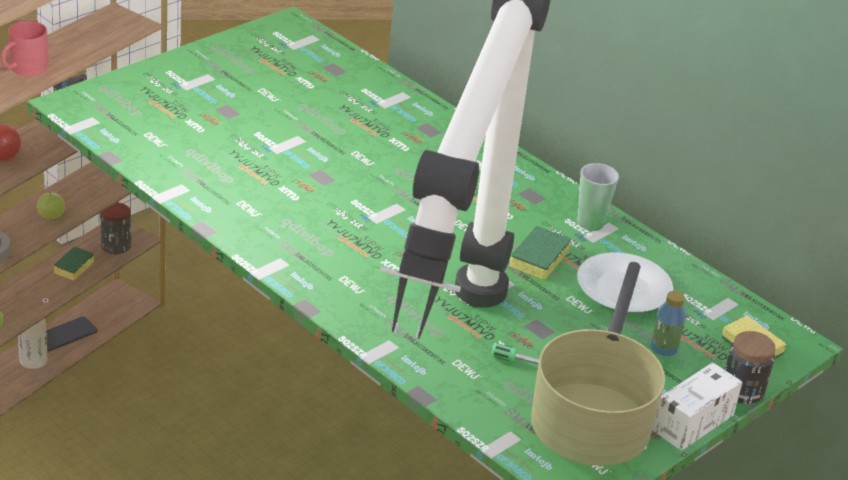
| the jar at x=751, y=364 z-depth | 9ft |
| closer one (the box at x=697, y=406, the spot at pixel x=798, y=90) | The box at x=697, y=406 |
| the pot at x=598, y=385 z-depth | 9ft |
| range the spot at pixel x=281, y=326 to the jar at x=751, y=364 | 6ft |
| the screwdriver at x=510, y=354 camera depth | 9ft |
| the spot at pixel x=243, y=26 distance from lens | 12ft |
